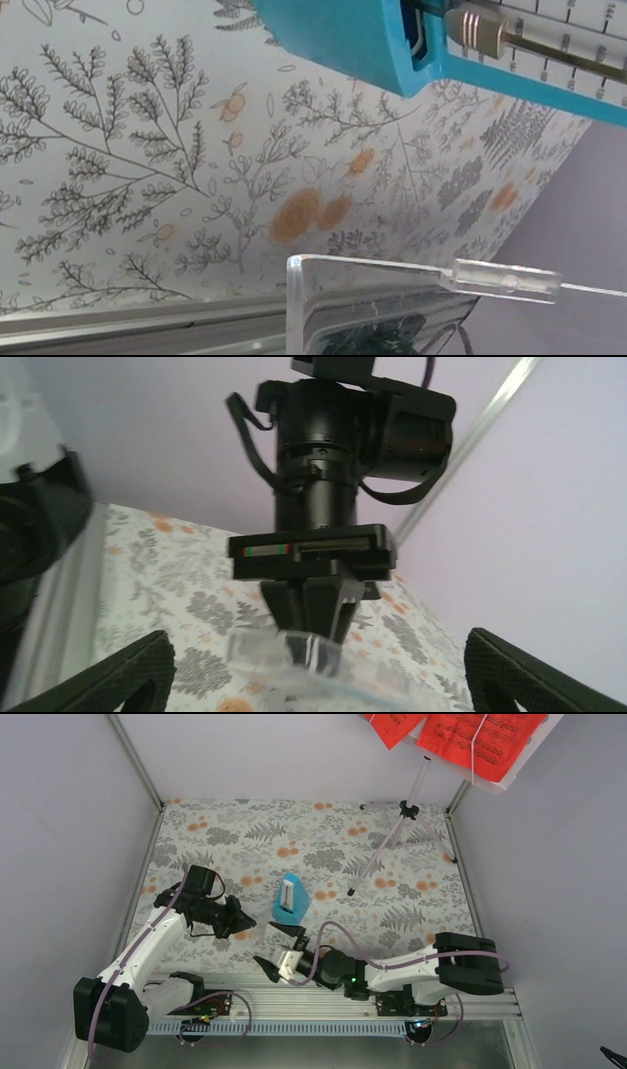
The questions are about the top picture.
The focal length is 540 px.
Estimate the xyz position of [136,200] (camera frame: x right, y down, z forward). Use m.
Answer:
(-0.076, 0.010, 0.228)

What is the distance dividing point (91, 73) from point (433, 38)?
11.8cm

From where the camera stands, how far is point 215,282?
307mm

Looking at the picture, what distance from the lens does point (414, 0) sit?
0.17 m

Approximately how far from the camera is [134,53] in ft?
0.62

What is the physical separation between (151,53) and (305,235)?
0.608 feet

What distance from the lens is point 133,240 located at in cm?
24.0

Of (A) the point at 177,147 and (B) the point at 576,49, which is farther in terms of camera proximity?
(A) the point at 177,147

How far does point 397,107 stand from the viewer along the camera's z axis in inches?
13.38

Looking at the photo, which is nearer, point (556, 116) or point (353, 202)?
point (353, 202)

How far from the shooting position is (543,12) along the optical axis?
5.93 inches

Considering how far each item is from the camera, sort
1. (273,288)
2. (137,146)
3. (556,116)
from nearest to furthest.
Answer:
(137,146) → (273,288) → (556,116)

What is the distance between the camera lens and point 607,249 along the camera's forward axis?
0.71 meters

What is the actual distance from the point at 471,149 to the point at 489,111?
3.9 centimetres

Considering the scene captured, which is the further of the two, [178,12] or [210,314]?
[210,314]

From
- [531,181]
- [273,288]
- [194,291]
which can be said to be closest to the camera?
[194,291]

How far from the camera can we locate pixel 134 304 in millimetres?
266

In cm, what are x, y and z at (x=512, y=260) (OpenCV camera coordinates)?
(27.9, 11.8, 76.8)

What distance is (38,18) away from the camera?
0.522 ft

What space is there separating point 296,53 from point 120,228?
4.24 inches

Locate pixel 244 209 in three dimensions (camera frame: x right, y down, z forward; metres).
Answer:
(-0.037, 0.018, 0.287)

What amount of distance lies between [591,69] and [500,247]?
0.67m

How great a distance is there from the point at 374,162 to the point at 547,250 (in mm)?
489
